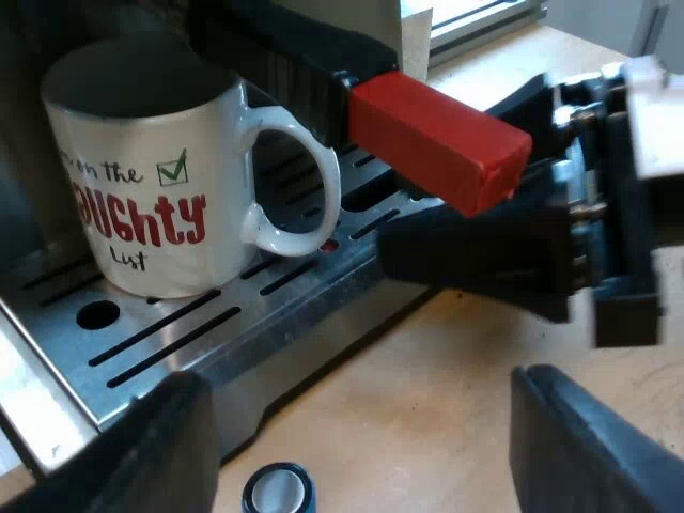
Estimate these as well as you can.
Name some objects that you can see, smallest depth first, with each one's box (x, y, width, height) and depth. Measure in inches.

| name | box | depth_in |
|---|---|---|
| red block | [349, 72, 183, 144] | 5.9 |
| white mug | [42, 34, 299, 264] | 9.8 |
| espresso machine | [0, 0, 441, 475] | 11.2 |

